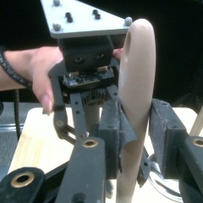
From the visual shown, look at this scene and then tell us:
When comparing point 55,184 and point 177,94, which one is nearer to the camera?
point 55,184

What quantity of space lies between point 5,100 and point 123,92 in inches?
58.94

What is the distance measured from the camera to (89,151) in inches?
2.58

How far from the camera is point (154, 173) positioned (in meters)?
0.423

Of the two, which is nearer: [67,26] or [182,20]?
[67,26]

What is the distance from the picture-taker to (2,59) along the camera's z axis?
292 mm

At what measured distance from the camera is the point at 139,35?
0.082m

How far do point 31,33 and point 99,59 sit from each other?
114.3 centimetres

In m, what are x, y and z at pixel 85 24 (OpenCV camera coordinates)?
(-0.012, -0.057, 0.137)

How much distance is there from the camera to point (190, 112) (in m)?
0.677

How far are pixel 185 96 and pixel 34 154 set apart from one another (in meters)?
1.449

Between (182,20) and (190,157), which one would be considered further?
(182,20)

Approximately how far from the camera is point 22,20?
1122 millimetres

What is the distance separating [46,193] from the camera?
2.48 inches

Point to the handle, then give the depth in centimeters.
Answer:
(137, 63), 8.5 centimeters

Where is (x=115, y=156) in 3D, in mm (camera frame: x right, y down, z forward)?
(6, 23, 76)

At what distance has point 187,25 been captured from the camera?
4.254 ft
